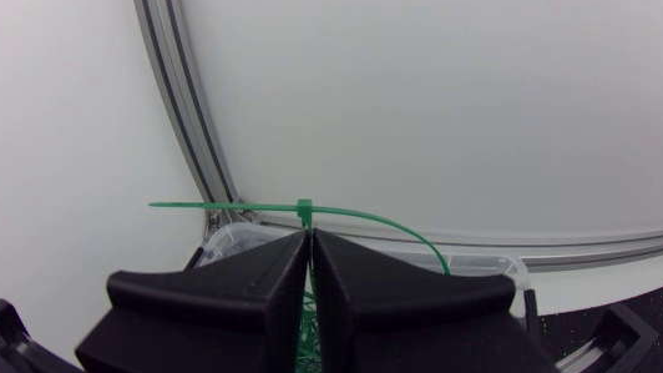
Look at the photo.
Has point (400,147) got more than 20 centimeters of space between it and the camera? Write 1 for yes and 0 for no.
Answer:
1
Point (117,24) and point (227,91): which of them is farther from the lens?
Answer:
Point (227,91)
How far do you reckon point (400,147) is from point (378,109)?
Answer:
6 centimeters
If you measured straight from point (227,91) to point (274,181) with a ruler, what would you get?
Answer:
15 centimeters
